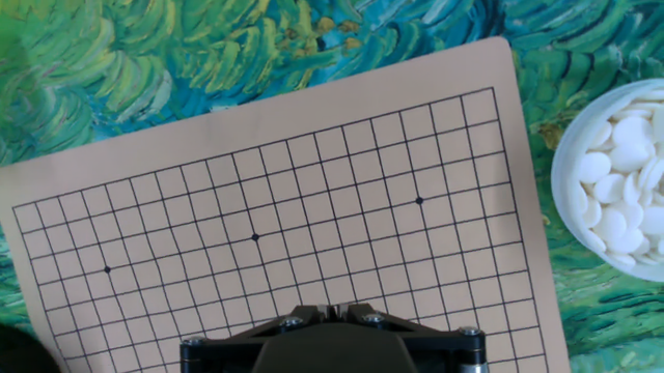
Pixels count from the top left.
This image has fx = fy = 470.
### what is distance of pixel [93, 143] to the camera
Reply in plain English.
The camera is 388 millimetres from pixel [93, 143].

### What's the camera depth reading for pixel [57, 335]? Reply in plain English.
About 423 millimetres.

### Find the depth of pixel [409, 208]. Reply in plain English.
I'd say 366 millimetres.

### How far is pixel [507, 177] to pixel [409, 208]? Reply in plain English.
approx 77 millimetres

